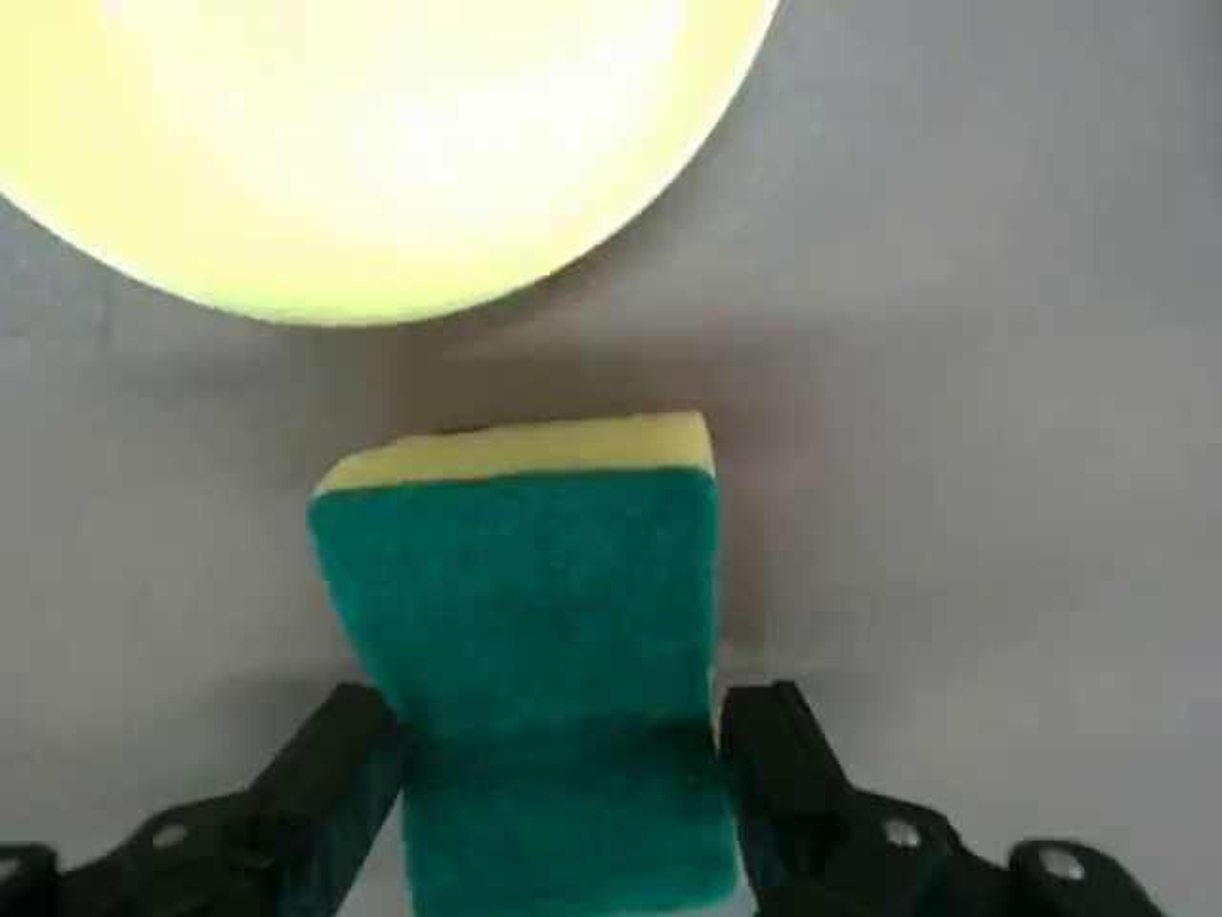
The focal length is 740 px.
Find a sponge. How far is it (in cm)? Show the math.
Position in the image: (520, 572)
Edges: (379, 685), (710, 658)
Apparent span = sqrt((710 - 379)^2 + (685 - 658)^2) = 332 px
True span ≈ 5.6 cm
Distance = focal length * true span / apparent span = 740 * 5.6 / 332 = 12.5 cm
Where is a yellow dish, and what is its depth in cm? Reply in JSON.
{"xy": [281, 161], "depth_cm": 12.7}
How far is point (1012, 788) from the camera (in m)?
0.18
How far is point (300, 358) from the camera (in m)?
0.14
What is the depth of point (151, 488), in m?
0.15
